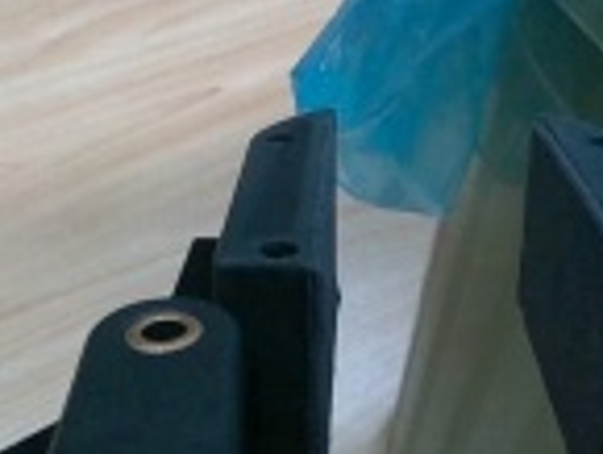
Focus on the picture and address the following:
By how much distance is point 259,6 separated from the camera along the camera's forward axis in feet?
1.45

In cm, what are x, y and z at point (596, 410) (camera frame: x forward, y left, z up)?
(8.0, -2.6, -1.6)

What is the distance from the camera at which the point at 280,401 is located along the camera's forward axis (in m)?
0.08

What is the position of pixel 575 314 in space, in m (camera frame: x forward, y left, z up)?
(0.086, -0.026, -0.008)

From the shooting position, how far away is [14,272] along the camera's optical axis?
0.31 meters

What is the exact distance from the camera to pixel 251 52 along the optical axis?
0.41 metres

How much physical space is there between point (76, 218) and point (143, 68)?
0.301 feet

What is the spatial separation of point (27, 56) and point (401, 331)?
200mm

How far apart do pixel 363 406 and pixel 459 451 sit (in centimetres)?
7.9

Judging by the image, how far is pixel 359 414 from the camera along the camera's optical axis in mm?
292

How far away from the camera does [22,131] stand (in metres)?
0.36

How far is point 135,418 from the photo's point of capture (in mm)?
64

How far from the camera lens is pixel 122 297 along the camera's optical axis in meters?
0.31

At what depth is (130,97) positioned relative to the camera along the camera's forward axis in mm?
379

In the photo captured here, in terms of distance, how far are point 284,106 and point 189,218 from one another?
79 mm

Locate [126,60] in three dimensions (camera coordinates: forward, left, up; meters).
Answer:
(0.396, 0.076, 0.073)

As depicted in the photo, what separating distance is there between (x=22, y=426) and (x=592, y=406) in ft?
0.74

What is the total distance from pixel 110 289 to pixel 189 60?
0.13 metres
